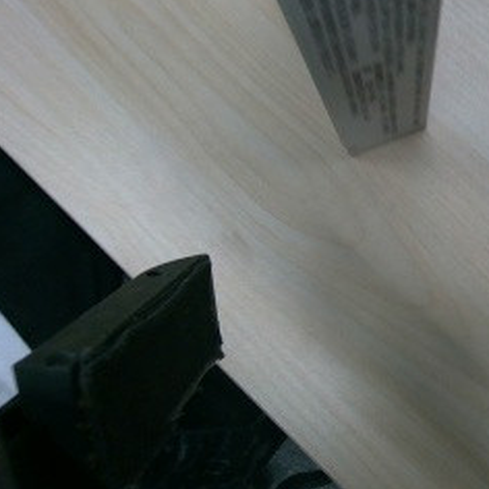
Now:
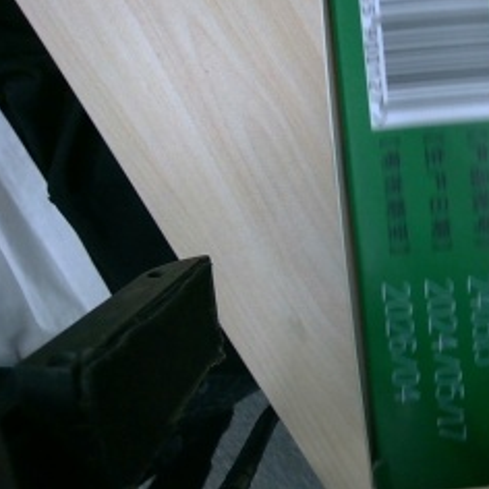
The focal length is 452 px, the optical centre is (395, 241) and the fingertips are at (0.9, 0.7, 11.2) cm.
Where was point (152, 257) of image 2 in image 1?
[68, 271]
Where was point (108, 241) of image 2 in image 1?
[3, 257]
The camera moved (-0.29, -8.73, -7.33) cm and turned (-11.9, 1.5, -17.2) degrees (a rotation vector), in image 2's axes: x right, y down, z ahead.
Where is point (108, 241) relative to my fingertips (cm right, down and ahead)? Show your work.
In image 1: (3, 257)
Lens distortion: small
With the camera's turn undone = (3, 257) rotated by (11.9, -1.5, 17.2) degrees = (-7, 35)
Shift in y = 35 - 241 = -206 px
Pixels from centre = 35 - 241 = -206 px
Depth = (focal length * move down - pixels from centre * move ahead) / shift = (452 * (-8.73) - (-206) * (-7.33)) / (-206) = (-3945.96 - 1509.98) / (-206) = -5455.94 / (-206) = 26.5 cm
Right of the camera = (x - centre x) * depth / focal length = (108 - 395) * 26.5 / 452 = -16.8 cm
Down from the camera = (y - centre y) * depth / focal length = (241 - 241) * 26.5 / 452 = 0.0 cm
Offset = (right, down, depth) - fingertips = (-16.8, 0.0, 26.5) - (0.9, 0.7, 11.2) = (-17.7, -0.7, 15.3) cm
If I closed now, would that point be between the fingertips? no
